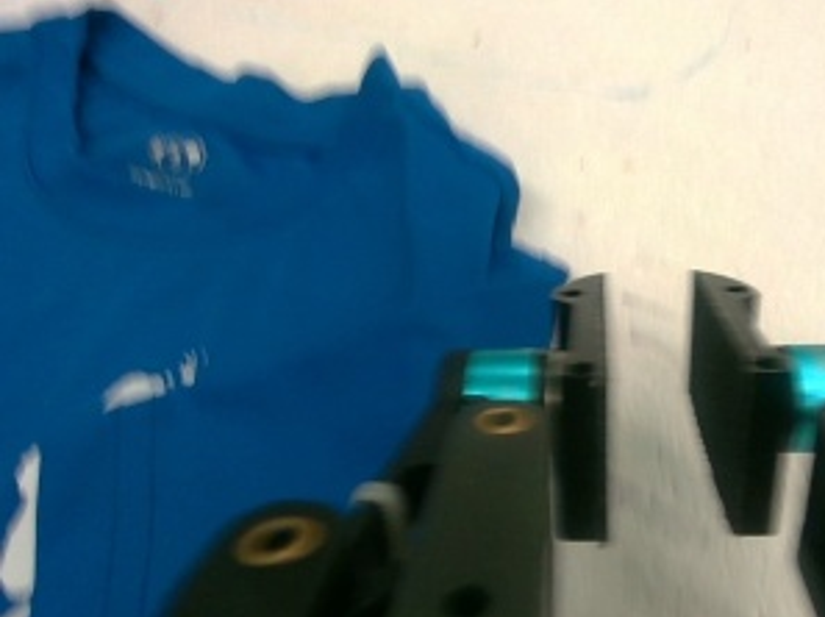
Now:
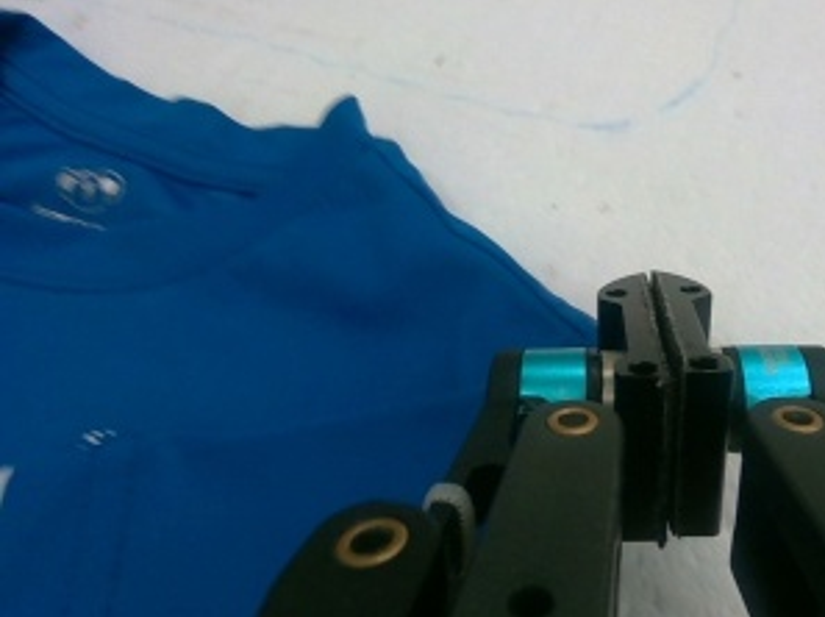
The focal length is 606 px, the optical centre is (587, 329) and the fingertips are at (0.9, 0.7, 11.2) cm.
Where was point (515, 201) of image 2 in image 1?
[547, 160]
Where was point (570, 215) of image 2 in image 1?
[597, 172]
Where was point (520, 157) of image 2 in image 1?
[552, 122]
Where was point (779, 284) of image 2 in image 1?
[784, 228]
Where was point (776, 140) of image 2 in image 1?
[783, 102]
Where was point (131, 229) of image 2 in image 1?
[210, 196]
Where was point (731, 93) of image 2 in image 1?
[742, 61]
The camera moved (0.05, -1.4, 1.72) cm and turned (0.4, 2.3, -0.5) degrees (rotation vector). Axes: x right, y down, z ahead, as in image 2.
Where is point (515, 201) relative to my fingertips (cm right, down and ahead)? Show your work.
In image 1: (547, 160)
Lens distortion: small
Without the rotation = (547, 160) rotated by (-0.4, -2.3, 0.5) degrees = (524, 164)
Disparity in y = 164 - 201 = -37 px
Pixels from centre = 164 - 329 = -165 px
Depth = (focal length * move down - pixels from centre * move ahead) / disparity = (606 * (-1.4) - (-165) * 1.72) / (-37) = (-848.4 - (-283.8)) / (-37) = -564.6 / (-37) = 15.3 cm
Right of the camera = (x - centre x) * depth / focal length = (515 - 587) * 15.3 / 606 = -1.8 cm
Down from the camera = (y - centre y) * depth / focal length = (201 - 329) * 15.3 / 606 = -3.2 cm
Offset = (right, down, depth) - fingertips = (-1.8, -3.2, 15.3) - (0.9, 0.7, 11.2) = (-2.7, -3.9, 4.1) cm
Between the fingers? no
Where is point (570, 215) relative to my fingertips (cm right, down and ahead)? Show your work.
In image 1: (597, 172)
Lens distortion: small
Without the rotation = (597, 172) rotated by (-0.4, -2.3, 0.5) degrees = (574, 176)
Disparity in y = 176 - 215 = -39 px
Pixels from centre = 176 - 329 = -153 px
Depth = (focal length * move down - pixels from centre * move ahead) / disparity = (606 * (-1.4) - (-153) * 1.72) / (-39) = (-848.4 - (-263.16)) / (-39) = -585.24 / (-39) = 15.0 cm
Right of the camera = (x - centre x) * depth / focal length = (570 - 587) * 15.0 / 606 = -0.4 cm
Down from the camera = (y - centre y) * depth / focal length = (215 - 329) * 15.0 / 606 = -2.8 cm
Offset = (right, down, depth) - fingertips = (-0.4, -2.8, 15.0) - (0.9, 0.7, 11.2) = (-1.3, -3.5, 3.8) cm
Between the fingers? no
